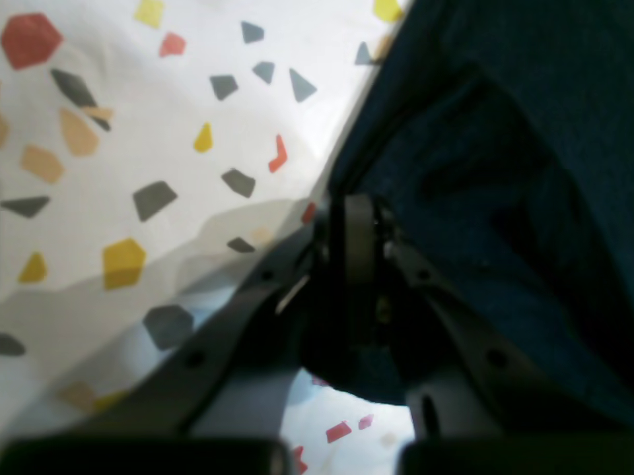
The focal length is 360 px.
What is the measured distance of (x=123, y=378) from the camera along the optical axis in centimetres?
10.9

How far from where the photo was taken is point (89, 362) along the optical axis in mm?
105

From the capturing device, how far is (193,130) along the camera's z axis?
10.7cm

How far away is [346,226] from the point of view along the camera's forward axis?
101 mm

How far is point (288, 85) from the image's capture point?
11.4cm

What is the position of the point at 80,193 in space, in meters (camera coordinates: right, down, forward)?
(-0.062, -0.012, 0.100)

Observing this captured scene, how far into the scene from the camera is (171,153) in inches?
4.17

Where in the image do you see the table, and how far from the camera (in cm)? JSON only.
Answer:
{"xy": [119, 132], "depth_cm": 10.1}

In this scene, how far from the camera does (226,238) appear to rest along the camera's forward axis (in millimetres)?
114

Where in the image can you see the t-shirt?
[580, 165]

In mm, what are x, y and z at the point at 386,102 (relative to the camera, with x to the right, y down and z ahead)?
(24, -45, 119)

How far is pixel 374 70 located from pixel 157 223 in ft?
0.28

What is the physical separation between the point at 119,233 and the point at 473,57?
0.13 metres

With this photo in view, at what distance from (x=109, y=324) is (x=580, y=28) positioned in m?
0.21

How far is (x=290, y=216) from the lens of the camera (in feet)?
0.39

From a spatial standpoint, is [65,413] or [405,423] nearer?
[65,413]

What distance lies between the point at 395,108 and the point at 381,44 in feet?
0.07
